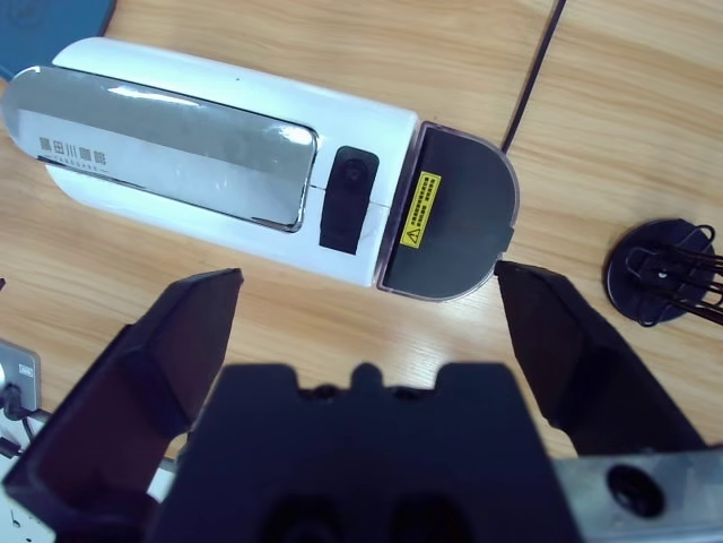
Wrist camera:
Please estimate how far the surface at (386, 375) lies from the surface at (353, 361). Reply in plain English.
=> The Euclidean distance from the surface at (386, 375) to the surface at (353, 361) measures 1.8 inches.
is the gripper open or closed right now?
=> Open
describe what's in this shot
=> A wrist-camera view of dark gripper jaws over a light wood-grain surface, with a long white appliance that has a shiny silver panel and a dark rounded end with a yellow warning label, a black round-based wire stand on the right, and parts of other items at the left edge.
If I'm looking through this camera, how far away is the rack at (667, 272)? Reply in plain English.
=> The rack at (667, 272) has a depth from the camera of 13.4 inches.
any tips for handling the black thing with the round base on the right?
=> Go in slowly and avoid snagging the thin wire-like arms, since it could tip over.
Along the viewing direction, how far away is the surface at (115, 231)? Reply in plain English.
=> In this image, the depth of the surface at (115, 231) is roughly 16.3 inches.
